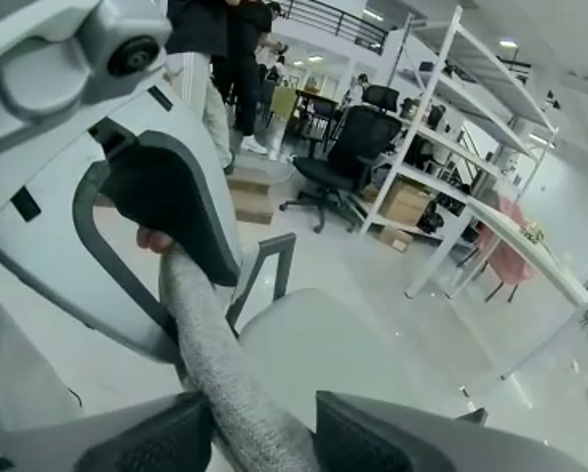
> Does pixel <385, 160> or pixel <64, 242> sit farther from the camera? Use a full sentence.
Of pixel <385, 160> and pixel <64, 242>, the one with the larger depth is pixel <385, 160>.
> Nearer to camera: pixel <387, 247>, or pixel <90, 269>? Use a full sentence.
Between pixel <387, 247> and pixel <90, 269>, the one that comes first in depth is pixel <90, 269>.
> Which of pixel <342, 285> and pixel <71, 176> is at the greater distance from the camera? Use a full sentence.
Comparing pixel <71, 176> and pixel <342, 285>, the more distant object is pixel <342, 285>.
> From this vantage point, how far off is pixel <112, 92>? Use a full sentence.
The distance between the lens and pixel <112, 92> is 92 mm.
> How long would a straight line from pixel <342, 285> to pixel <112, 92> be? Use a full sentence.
A string stretched from pixel <342, 285> to pixel <112, 92> would measure 1534 mm.
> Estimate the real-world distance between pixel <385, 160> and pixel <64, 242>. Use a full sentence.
The segment joining pixel <385, 160> and pixel <64, 242> has a length of 2276 mm.
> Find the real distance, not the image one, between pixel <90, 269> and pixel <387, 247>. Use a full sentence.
A straight line from pixel <90, 269> to pixel <387, 247> would be 2319 mm long.
